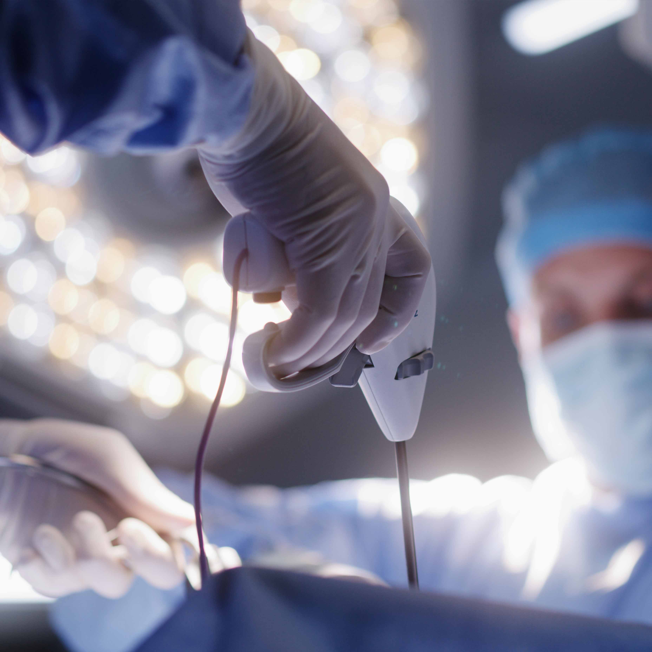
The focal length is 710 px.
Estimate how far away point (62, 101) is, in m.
0.310
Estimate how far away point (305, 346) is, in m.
0.369
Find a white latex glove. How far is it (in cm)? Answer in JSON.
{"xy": [319, 223], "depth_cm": 37.3}
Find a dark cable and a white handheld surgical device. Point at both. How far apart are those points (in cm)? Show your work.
Dark cable: at (210, 416), depth ≈ 37.4 cm
White handheld surgical device: at (348, 368), depth ≈ 39.6 cm
Gap in the image plane ≈ 7.7 cm
Depth gap = 39.6 − 37.4 = 2.2 cm
Distance = √(gap in the image plane² + depth gap²) = √(7.7² + 2.2²) = 8.0 cm
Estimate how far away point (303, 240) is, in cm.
37.4
